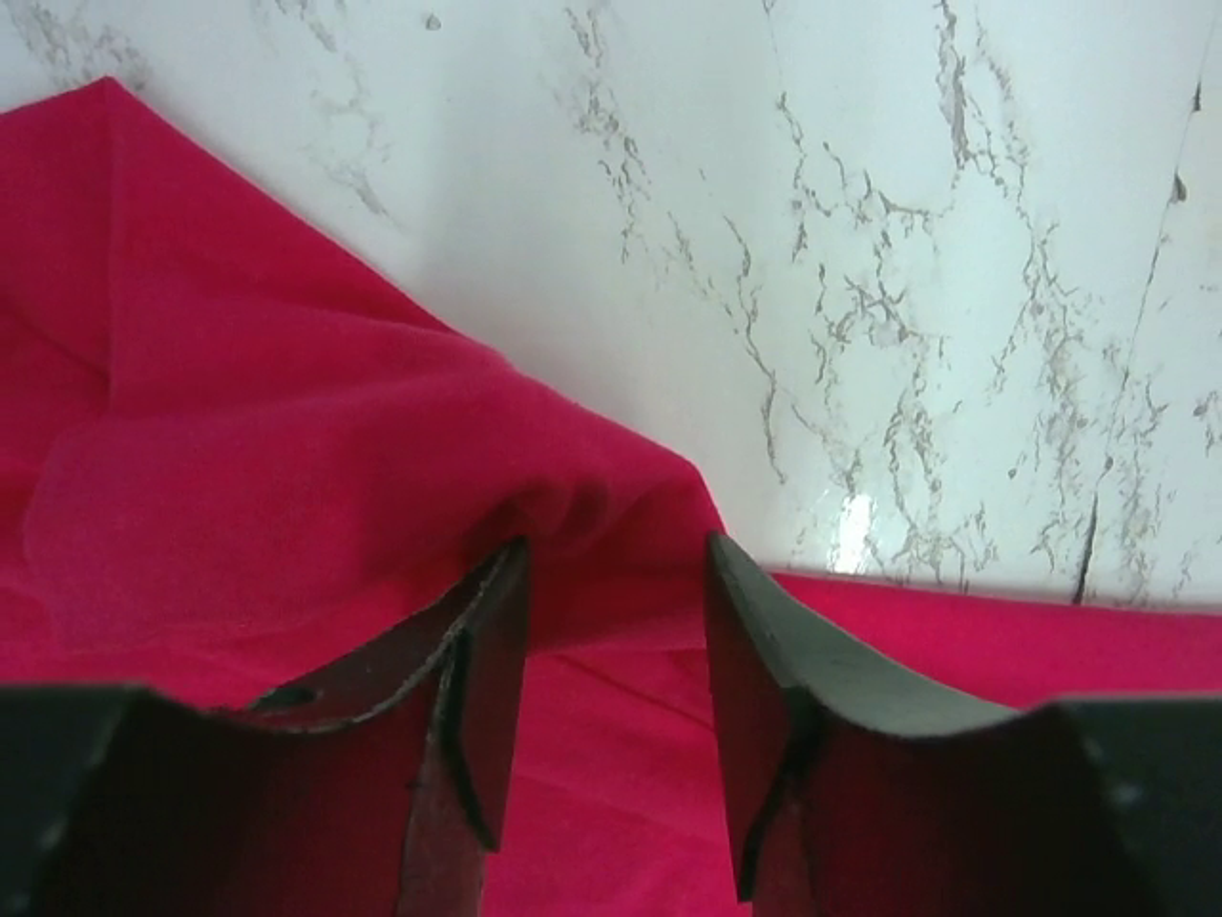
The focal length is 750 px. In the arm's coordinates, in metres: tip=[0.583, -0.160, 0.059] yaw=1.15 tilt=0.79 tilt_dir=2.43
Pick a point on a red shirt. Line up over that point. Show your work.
Red shirt: pixel (287, 440)
Spot straight below the gripper: (593, 536)
Offset right in the image ≈ -0.062 m
Offset up in the image ≈ 0.023 m
Image right, in the arm's axes = (cos(yaw), sin(yaw)) = (cos(1.15), sin(1.15)) = (0.408, 0.913)
Image up, in the arm's axes = (-sin(yaw), cos(yaw)) = (-0.913, 0.408)
Move = offset right · image right + offset up · image up = -0.062 · (0.408, 0.913) + 0.023 · (-0.913, 0.408) = (-0.046, -0.047) m
Goal = tip + move = (0.583, -0.160) + (-0.046, -0.047) = (0.537, -0.207) m
Distance to move = √((-0.046)² + (-0.047)²) = 0.066 m
Already lined up (within 0.02 m)? 0.066 ≥ 0.02, so no
